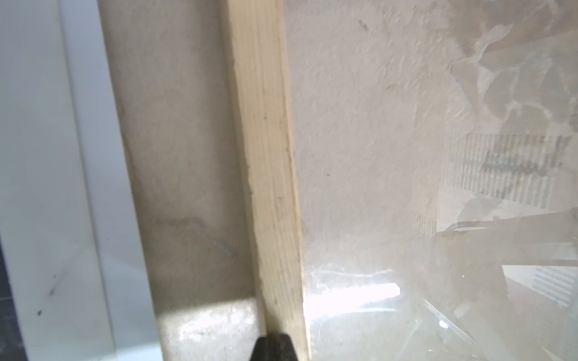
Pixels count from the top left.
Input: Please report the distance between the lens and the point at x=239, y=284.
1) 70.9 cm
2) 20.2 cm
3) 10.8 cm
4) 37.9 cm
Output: 3
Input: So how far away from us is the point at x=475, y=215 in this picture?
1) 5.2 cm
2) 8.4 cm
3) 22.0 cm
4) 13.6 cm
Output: 4
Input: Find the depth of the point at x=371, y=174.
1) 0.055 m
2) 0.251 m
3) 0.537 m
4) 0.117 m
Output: 4
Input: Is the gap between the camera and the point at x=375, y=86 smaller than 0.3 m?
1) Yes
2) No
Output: 1
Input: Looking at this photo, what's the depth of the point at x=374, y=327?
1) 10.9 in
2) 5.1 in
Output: 2
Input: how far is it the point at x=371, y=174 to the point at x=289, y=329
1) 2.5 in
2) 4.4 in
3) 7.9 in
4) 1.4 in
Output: 1
